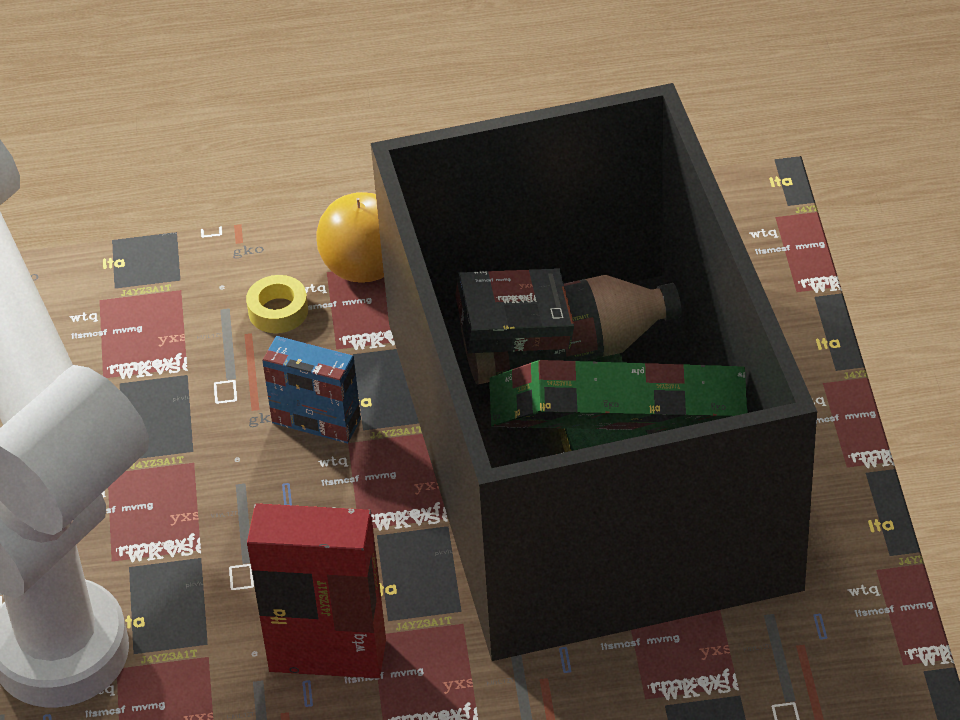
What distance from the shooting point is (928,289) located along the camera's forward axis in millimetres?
3622

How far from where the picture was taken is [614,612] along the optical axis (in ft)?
7.10

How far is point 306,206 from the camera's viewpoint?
378.0 centimetres

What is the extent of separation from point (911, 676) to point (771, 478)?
0.667ft

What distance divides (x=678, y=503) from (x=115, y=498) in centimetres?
50.8

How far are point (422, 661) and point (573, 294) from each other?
1.113 ft

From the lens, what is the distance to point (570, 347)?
2.29 metres

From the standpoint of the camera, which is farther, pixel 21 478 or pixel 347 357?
pixel 347 357

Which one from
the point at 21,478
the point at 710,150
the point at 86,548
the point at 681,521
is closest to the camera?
the point at 21,478

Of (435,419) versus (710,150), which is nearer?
(435,419)

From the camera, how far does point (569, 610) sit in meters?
2.15

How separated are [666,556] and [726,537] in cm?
4.9

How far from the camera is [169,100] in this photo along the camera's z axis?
394.0 centimetres

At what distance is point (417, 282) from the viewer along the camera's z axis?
2152 mm

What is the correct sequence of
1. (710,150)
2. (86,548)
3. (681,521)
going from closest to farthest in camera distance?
(681,521)
(86,548)
(710,150)

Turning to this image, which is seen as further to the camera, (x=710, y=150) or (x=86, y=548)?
(x=710, y=150)

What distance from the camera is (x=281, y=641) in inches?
84.34

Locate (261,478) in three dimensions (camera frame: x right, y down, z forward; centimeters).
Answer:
(-18.4, 10.0, 231.1)

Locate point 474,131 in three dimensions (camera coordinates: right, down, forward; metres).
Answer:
(-0.005, -0.189, 2.265)

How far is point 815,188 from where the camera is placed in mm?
3759

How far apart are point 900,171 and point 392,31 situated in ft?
2.56

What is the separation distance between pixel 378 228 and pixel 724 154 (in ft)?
4.85

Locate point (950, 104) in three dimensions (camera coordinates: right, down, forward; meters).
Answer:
(0.663, -0.360, 3.860)
